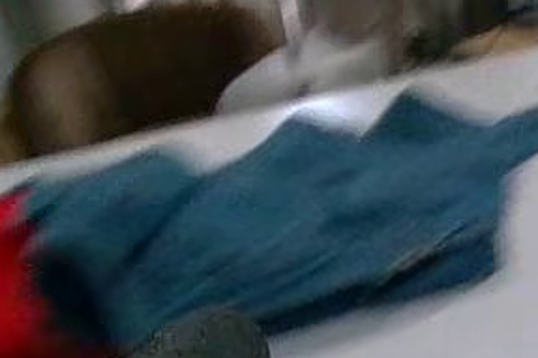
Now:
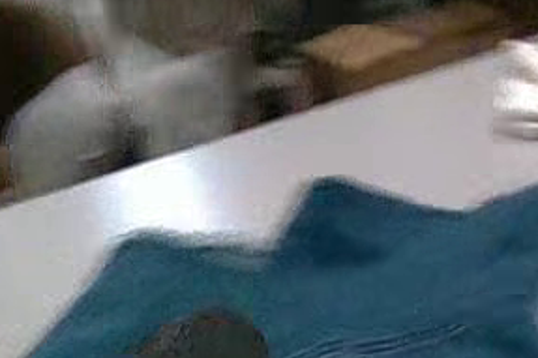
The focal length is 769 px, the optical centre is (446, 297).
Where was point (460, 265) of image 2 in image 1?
[473, 147]
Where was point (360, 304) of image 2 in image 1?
[409, 161]
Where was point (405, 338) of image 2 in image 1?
[426, 173]
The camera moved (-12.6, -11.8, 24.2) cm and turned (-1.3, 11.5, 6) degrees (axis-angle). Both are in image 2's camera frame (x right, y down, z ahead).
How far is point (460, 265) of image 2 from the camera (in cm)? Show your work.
Match in image 1: (473, 147)
Lens distortion: small
Without the rotation = (473, 147) rotated by (1.3, -11.5, -6) degrees = (300, 132)
Disparity in x = 300 - 460 = -160 px
Pixels from centre = 300 - 446 = -146 px
Depth = (focal length * move right - pixels from centre * move ahead) / disparity = (769 * (-12.6) - (-146) * 24.2) / (-160) = (-9689.4 - (-3533.2)) / (-160) = -6156.2 / (-160) = 38.5 cm
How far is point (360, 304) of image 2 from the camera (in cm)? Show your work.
Match in image 1: (409, 161)
Lens distortion: small
Without the rotation = (409, 161) rotated by (1.3, -11.5, -6) degrees = (235, 151)
Disparity in y = 151 - 304 = -153 px
Pixels from centre = 151 - 297 = -146 px
Depth = (focal length * move down - pixels from centre * move ahead) / disparity = (769 * (-11.8) - (-146) * 24.2) / (-153) = (-9074.2 - (-3533.2)) / (-153) = -5541 / (-153) = 36.2 cm
